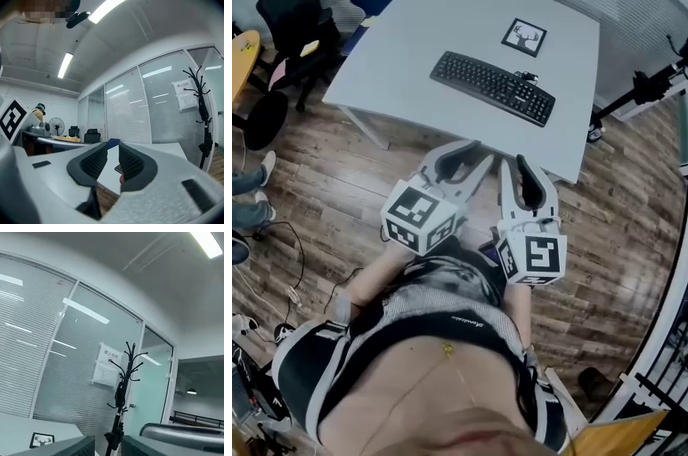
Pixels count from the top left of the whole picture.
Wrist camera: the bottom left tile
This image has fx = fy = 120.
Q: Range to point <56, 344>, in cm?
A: 114.3
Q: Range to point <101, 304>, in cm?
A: 154.7
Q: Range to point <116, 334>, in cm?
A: 154.3
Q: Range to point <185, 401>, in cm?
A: 511.1
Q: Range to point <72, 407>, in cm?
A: 104.8
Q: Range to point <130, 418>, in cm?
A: 144.7
